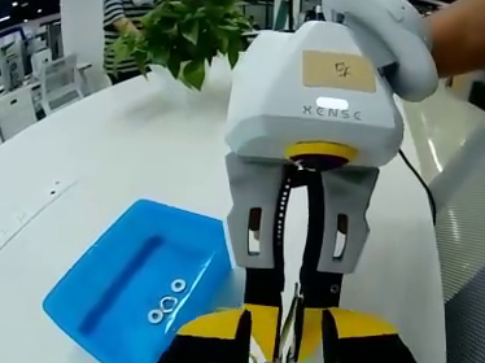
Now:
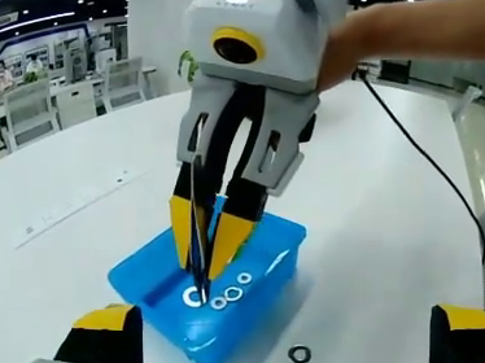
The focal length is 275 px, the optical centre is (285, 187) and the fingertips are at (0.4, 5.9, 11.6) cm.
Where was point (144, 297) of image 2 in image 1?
[81, 323]
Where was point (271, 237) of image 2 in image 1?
[200, 237]
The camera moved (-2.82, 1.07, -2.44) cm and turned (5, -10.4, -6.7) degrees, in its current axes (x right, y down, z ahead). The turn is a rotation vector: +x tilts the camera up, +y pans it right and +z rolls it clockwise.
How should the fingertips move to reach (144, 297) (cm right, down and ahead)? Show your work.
In image 1: (81, 323)
Lens distortion: too large to triangulate
Estimated depth: about 23.5 cm
Right of the camera: about -14.2 cm
Down from the camera: about 11.2 cm
From the fingertips = (right, down, depth) - fingertips = (-14.2, 11.2, 23.5) - (0.4, 5.9, 11.6) = (-14.6, 5.3, 11.9) cm
Between the fingers? no
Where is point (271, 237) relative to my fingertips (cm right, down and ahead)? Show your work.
In image 1: (200, 237)
Lens distortion: too large to triangulate
Estimated depth: about 30.1 cm
Right of the camera = (x - centre x) * depth / focal length = (271 - 285) * 30.1 / 275 = -1.5 cm
Down from the camera = (y - centre y) * depth / focal length = (237 - 187) * 30.1 / 275 = 5.5 cm
From the fingertips = (right, down, depth) - fingertips = (-1.5, 5.5, 30.1) - (0.4, 5.9, 11.6) = (-1.9, -0.4, 18.5) cm
Between the fingers? no
